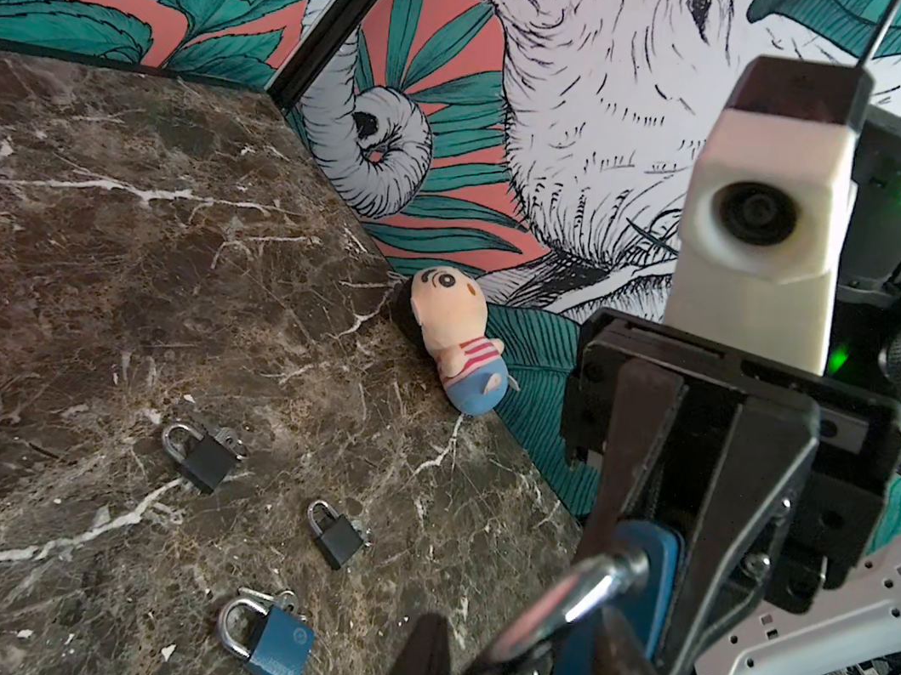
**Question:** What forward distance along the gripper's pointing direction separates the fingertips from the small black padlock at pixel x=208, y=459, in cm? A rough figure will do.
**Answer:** about 26 cm

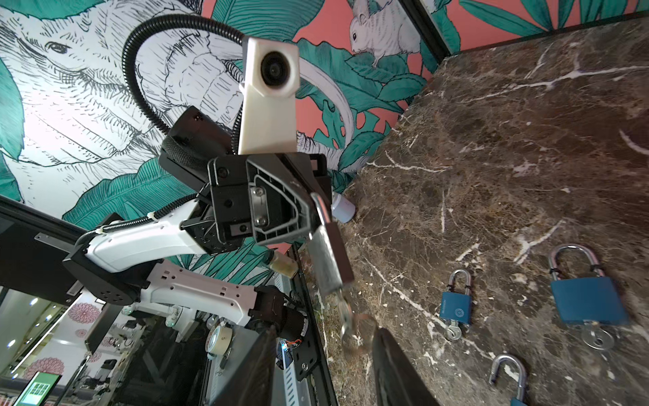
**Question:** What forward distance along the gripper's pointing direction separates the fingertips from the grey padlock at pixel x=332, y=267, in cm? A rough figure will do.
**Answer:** about 2 cm

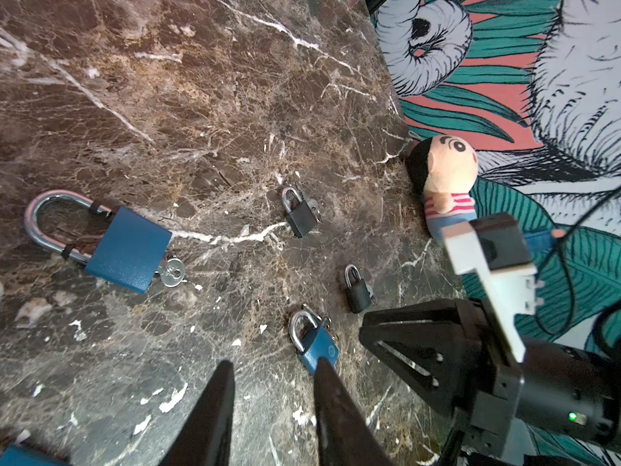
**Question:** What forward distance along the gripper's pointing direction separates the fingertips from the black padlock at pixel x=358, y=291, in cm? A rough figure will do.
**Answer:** about 19 cm

